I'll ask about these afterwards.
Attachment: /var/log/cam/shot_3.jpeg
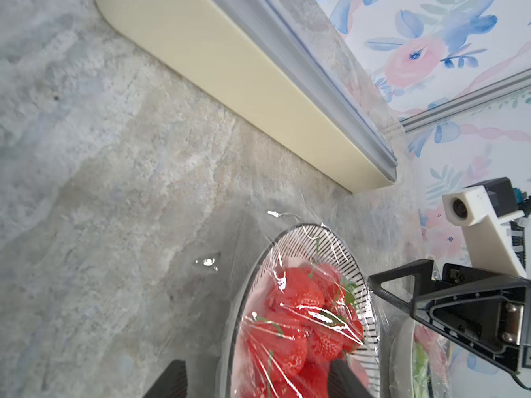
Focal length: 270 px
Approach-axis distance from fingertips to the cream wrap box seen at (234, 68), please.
13.8 cm.
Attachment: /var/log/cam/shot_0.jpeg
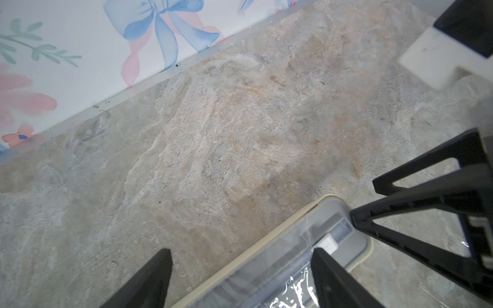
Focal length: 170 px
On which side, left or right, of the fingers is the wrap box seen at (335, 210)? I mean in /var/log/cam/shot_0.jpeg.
Right.
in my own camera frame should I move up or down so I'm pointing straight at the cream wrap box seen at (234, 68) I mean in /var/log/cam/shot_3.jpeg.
Up.
